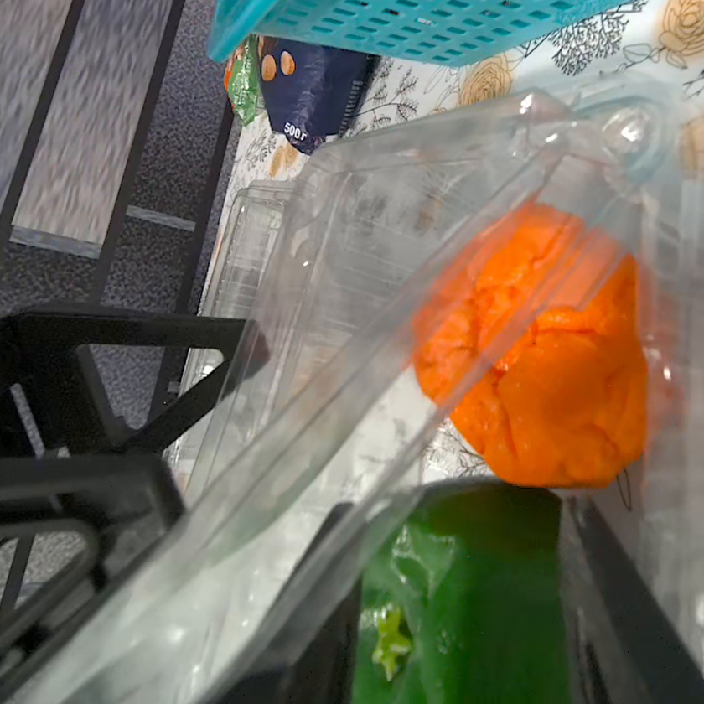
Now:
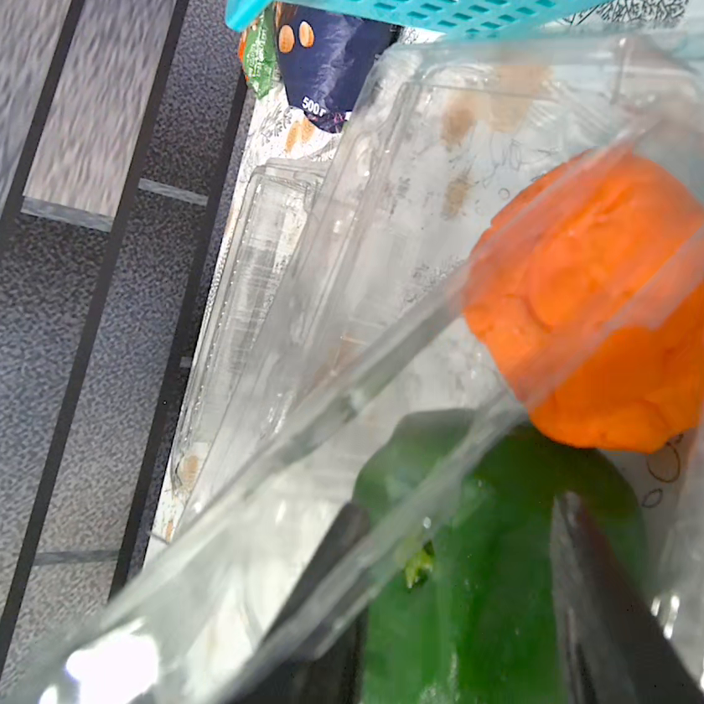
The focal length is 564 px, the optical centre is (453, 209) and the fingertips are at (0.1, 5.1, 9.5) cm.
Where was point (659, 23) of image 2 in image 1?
[601, 49]
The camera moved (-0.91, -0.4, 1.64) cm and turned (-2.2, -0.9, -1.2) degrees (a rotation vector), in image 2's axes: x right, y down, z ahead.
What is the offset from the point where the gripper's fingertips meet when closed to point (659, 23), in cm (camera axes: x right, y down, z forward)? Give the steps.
In image 1: (601, 49)
Lens distortion: small
Corrected for the turn = (601, 49) rotated by (2.2, 0.9, 1.2) degrees = (616, 28)
Disparity in x = 616 - 659 = -43 px
Pixels from centre = 616 - 453 = 163 px
Depth = (focal length * move right - pixels from centre * move ahead) / disparity = (564 * (-0.91) - 163 * 1.64) / (-43) = (-513.24 - 267.32) / (-43) = -780.56 / (-43) = 18.2 cm
Right of the camera ≈ 6.6 cm
Down from the camera ≈ -5.6 cm
Offset = (right, down, depth) - fingertips = (6.6, -5.6, 18.2) - (0.1, 5.1, 9.5) = (6.5, -10.7, 8.7) cm
Between the fingers? no
